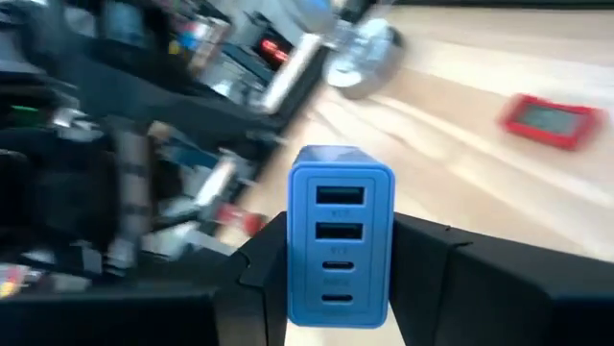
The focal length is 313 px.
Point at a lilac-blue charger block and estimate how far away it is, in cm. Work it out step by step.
Location: (341, 236)
Edge pixels: (287, 234), (391, 238)
Size in the image = sqrt((391 - 287)**2 + (238 - 234)**2) = 104 px
Real size ~ 2.8 cm
Depth = focal length * real size / size in the image = 313 * 2.8 / 104 = 8.4 cm
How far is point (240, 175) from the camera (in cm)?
64.8
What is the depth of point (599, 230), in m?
0.222
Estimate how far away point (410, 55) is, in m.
0.446
